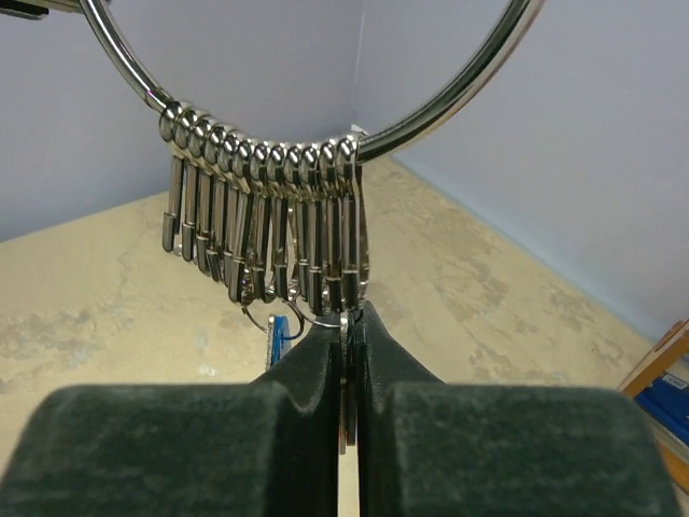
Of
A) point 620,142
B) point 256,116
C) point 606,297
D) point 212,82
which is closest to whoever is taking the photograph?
point 620,142

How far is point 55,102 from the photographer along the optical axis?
523 mm

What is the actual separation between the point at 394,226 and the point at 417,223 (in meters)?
0.037

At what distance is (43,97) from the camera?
20.19 inches

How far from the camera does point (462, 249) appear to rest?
0.615m

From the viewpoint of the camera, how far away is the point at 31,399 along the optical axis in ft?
1.317

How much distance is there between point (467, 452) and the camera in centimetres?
3.1

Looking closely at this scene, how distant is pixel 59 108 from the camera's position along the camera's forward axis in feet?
1.738

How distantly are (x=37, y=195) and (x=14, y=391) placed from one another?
0.959 ft

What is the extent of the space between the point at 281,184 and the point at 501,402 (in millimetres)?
62

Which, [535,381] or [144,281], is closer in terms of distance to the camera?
[535,381]

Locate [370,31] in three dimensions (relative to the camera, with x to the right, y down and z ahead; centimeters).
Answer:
(3.4, -41.0, 74.1)

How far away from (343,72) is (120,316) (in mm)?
574

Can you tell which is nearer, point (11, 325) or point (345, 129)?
point (11, 325)

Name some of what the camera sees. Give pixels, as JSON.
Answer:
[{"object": "blue-headed key", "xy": [278, 331]}, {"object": "plain silver key", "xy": [345, 423]}, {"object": "keyring", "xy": [452, 102]}]

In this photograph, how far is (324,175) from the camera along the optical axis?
0.081m

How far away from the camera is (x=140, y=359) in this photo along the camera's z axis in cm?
44.3

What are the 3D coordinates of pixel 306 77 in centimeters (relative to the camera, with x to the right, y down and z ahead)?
(-8.0, -32.9, 74.0)
